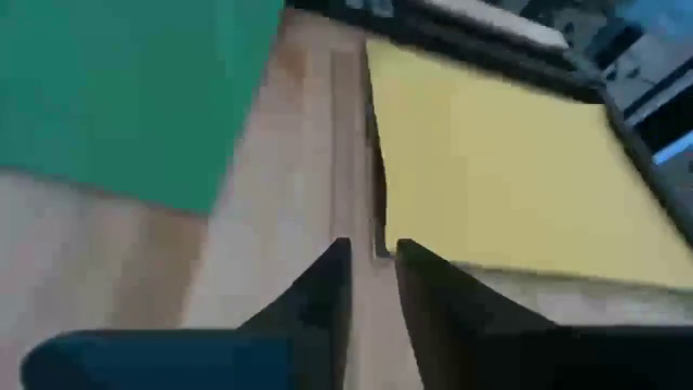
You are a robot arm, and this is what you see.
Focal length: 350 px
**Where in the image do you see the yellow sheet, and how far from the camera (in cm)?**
(498,184), 28 cm

